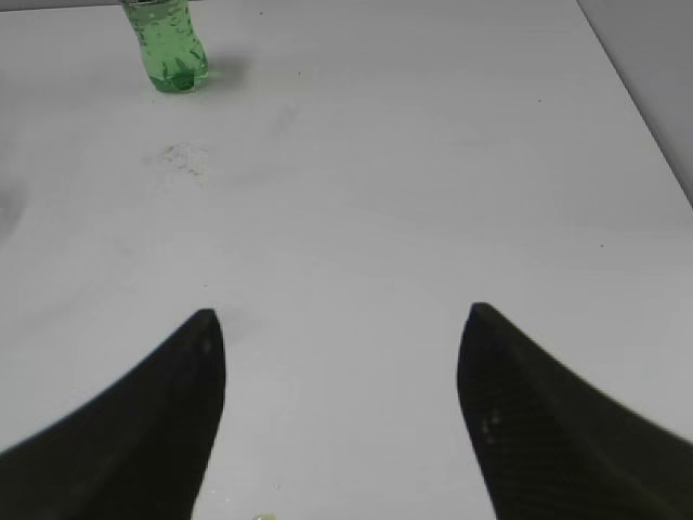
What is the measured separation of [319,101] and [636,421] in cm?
47.5

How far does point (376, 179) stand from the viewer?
455 millimetres

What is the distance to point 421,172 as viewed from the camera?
458mm

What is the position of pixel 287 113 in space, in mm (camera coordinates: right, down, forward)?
(-59, -122, 509)

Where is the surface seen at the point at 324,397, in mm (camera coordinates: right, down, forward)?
(-16, 101, 344)

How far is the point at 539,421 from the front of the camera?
0.084 metres

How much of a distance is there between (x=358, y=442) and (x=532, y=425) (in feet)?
0.848

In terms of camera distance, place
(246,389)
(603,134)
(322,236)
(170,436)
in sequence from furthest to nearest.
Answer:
(603,134), (322,236), (246,389), (170,436)

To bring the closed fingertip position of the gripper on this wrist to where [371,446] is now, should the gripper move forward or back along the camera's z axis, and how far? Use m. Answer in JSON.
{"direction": "forward", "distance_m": 0.204}

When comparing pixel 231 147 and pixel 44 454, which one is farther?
pixel 231 147

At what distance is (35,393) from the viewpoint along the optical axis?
1.143 ft

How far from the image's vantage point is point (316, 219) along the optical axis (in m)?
0.430

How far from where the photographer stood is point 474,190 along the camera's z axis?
1.461 feet

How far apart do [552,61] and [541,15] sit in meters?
0.082

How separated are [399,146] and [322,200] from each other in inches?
3.62

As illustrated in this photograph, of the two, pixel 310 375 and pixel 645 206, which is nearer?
pixel 310 375

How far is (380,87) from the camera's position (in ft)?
1.733

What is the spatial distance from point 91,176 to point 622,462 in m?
0.482

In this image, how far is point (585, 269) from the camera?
39.7 cm

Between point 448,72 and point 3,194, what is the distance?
42.4cm

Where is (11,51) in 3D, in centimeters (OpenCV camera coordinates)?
(-36.6, -20.5, 58.0)

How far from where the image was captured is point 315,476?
0.316m

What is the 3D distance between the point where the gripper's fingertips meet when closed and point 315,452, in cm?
22.8

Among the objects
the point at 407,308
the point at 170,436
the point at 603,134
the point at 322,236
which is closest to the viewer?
the point at 170,436

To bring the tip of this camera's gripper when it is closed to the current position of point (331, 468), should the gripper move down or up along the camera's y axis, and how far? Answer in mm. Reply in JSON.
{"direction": "down", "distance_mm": 110}

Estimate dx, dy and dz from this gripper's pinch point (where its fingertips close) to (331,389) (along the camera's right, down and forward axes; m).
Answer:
(-0.010, 0.072, 0.225)

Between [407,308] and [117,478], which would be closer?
[117,478]
